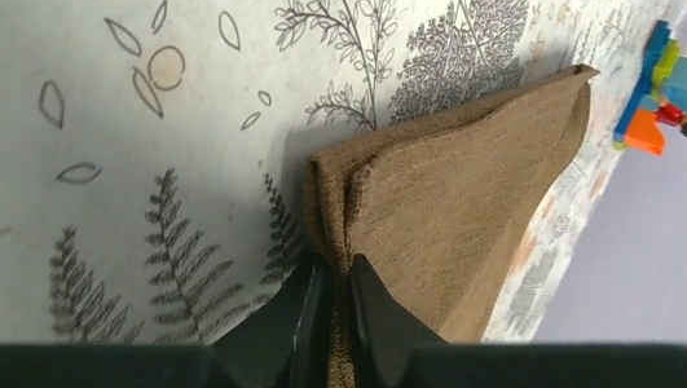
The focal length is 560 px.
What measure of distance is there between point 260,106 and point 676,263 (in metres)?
0.770

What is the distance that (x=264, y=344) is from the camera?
0.084 m

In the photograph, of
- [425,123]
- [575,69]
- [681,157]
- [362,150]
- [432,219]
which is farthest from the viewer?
[681,157]

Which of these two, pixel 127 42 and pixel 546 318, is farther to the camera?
pixel 546 318

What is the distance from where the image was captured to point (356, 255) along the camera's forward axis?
0.140 meters

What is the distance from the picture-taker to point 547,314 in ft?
2.590

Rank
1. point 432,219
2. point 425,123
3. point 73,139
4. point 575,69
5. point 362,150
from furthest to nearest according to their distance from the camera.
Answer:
point 575,69
point 432,219
point 425,123
point 362,150
point 73,139

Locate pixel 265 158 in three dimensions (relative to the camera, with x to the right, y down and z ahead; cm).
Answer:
(-1.7, -0.8, 12.1)

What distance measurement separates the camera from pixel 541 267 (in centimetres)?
53.6

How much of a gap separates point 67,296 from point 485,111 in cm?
15.1

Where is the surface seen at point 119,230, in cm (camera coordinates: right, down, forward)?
(-3.9, 0.6, 9.6)

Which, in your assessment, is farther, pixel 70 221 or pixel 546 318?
pixel 546 318

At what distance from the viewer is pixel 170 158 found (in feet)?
0.323

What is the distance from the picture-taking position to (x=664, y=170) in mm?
744

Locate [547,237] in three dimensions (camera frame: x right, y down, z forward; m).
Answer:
(0.181, 0.038, 0.492)

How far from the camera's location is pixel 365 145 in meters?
0.144

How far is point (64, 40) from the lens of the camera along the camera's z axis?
75 millimetres

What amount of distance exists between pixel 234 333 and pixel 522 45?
0.607ft

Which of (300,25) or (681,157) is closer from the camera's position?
(300,25)

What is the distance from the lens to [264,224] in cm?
13.0

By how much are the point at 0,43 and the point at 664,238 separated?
819 mm

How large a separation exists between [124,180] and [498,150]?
0.158 metres
